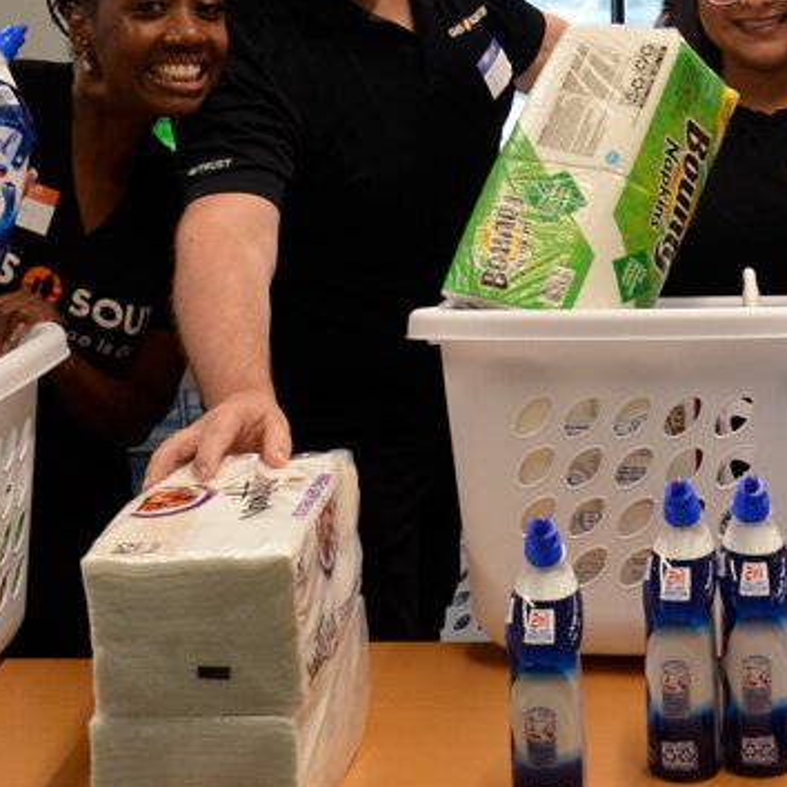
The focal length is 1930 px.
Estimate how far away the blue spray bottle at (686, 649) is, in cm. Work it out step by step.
Edge pixels: (676, 479), (684, 781)
Actual size ~ 22.4 cm
Apparent size = sqrt((684 - 676)**2 + (781 - 479)**2) = 302 px
Distance from the camera = focal length * actual size / apparent size = 1930 * 22.4 / 302 = 143.2 cm
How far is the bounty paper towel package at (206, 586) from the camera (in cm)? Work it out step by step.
Edge pixels: (83, 584), (360, 584)
Actual size ~ 18.9 cm
Apparent size = 360 - 83 = 277 px
Distance from the camera = focal length * actual size / apparent size = 1930 * 18.9 / 277 = 131.7 cm
